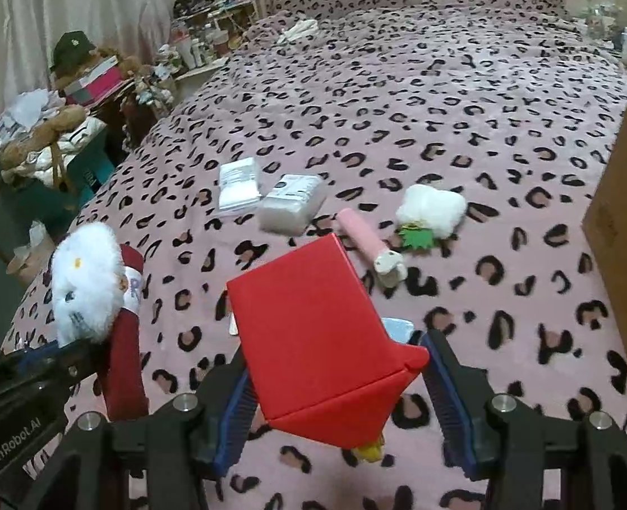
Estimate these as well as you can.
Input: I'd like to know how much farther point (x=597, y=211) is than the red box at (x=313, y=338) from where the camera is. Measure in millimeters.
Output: About 173 mm.
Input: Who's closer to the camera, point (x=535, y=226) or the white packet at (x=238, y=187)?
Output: Point (x=535, y=226).
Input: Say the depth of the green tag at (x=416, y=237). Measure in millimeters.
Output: About 342 mm.
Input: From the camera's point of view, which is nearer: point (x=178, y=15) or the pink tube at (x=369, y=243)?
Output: The pink tube at (x=369, y=243).
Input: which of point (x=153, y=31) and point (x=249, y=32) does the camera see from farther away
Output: Point (x=153, y=31).
